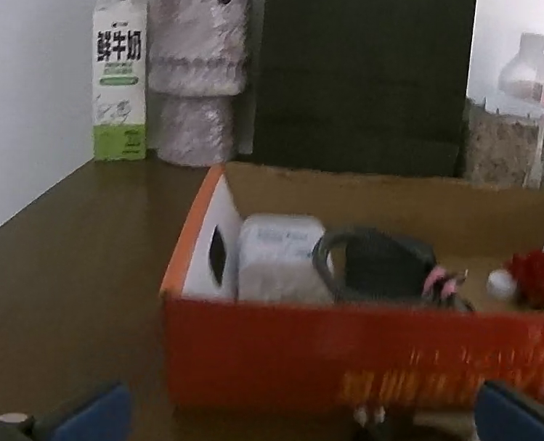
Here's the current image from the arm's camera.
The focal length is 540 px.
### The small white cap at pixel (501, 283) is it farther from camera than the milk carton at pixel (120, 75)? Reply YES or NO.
NO

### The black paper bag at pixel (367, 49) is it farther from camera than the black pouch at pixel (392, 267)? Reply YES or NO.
YES

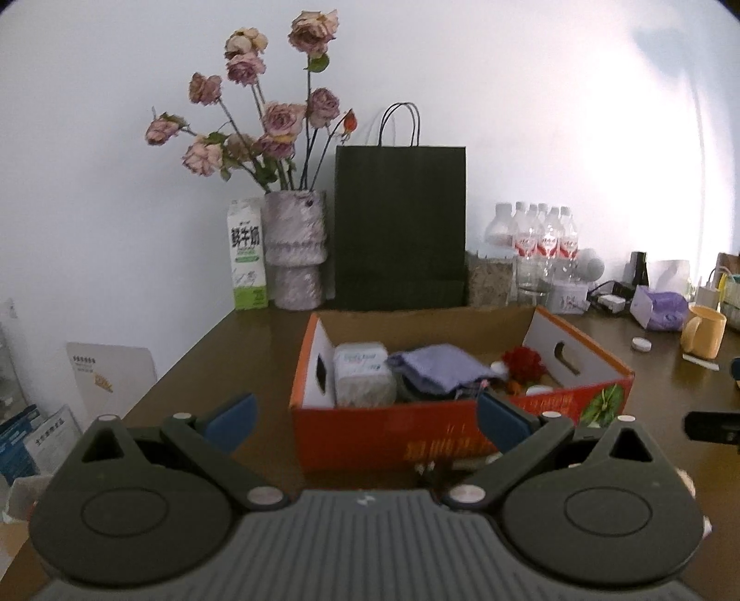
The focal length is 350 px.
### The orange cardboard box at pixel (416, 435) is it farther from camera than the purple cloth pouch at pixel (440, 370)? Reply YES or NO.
NO

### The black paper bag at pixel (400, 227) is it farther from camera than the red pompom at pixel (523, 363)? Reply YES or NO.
YES

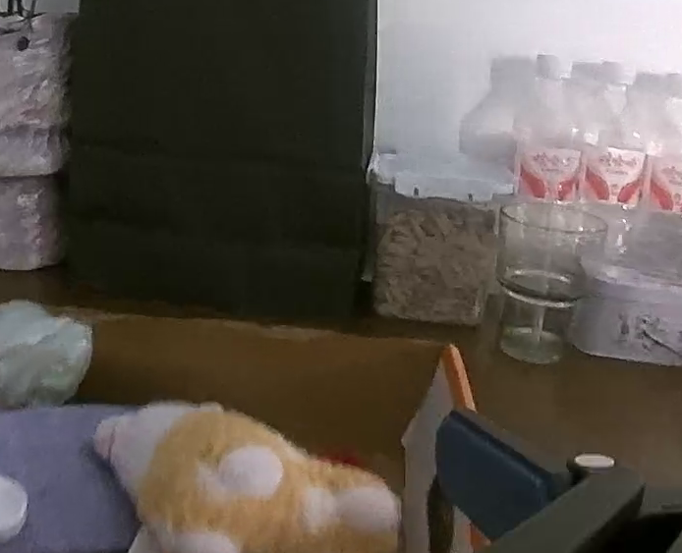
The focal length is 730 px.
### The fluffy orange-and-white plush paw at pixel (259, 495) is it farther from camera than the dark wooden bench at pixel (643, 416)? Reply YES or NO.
NO

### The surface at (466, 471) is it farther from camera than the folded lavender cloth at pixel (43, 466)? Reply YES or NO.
NO

